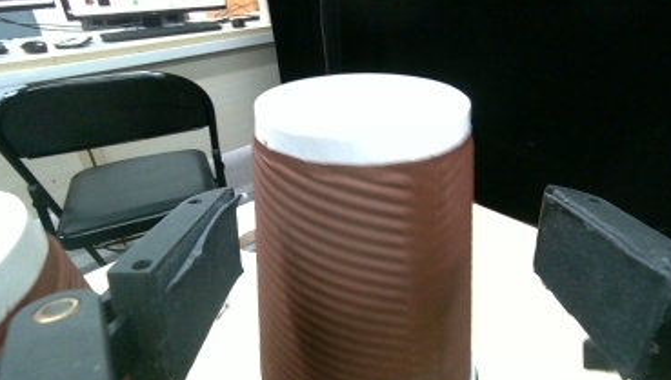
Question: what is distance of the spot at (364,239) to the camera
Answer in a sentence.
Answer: It's roughly 4.1 inches from the lens.

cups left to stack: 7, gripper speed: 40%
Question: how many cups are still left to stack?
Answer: there are 7 cups left to stack.

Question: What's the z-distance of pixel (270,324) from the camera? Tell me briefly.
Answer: About 5.3 inches from the camera.

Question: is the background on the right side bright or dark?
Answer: it's very dark, almost solid black.

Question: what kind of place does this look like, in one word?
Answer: office

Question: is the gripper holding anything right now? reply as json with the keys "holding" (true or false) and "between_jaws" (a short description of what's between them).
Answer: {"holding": false, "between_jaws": "upside-down brown ridged paper cup with a white base"}

